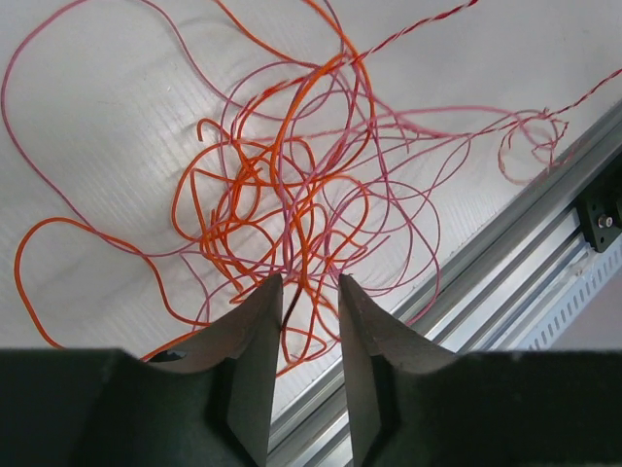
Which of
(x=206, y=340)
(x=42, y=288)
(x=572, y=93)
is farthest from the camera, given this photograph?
(x=572, y=93)

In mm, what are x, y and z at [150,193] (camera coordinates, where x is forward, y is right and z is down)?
(207, -81, -27)

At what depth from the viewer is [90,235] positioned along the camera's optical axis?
199 mm

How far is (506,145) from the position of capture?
308 mm

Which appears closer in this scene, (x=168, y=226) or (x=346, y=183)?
(x=168, y=226)

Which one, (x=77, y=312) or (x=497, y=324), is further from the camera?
(x=497, y=324)

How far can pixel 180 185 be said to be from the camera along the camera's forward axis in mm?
212

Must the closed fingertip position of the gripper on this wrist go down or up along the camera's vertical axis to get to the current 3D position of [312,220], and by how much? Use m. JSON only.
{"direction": "up", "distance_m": 0.031}

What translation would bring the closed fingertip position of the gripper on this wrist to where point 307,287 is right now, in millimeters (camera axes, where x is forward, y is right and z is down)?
(105, 6, 13)

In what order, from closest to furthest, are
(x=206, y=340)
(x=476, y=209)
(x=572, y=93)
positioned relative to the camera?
(x=206, y=340), (x=476, y=209), (x=572, y=93)

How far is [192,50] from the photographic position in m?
0.20

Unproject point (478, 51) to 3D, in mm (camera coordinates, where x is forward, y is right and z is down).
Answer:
(278, 135, -144)

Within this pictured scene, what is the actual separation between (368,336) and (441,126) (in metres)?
0.24

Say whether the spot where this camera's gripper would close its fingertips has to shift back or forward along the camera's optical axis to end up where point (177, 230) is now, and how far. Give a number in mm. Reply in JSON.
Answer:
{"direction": "forward", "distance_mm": 66}

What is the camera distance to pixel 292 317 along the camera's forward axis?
0.26 metres

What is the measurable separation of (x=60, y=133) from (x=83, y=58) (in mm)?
38

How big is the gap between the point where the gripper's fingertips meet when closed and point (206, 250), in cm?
9.3

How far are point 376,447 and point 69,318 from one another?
0.630 feet

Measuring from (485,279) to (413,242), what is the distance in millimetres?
91

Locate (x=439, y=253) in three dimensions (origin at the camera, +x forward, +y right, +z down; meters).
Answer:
(0.299, 0.111, 0.009)

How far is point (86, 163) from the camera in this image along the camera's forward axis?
0.19 metres

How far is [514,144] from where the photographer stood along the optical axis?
31.1 centimetres

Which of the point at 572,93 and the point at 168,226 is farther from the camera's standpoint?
the point at 572,93

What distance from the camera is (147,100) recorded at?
198mm

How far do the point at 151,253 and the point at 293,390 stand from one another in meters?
0.14

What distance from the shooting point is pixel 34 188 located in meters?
0.19

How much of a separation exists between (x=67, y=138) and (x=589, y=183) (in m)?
0.44
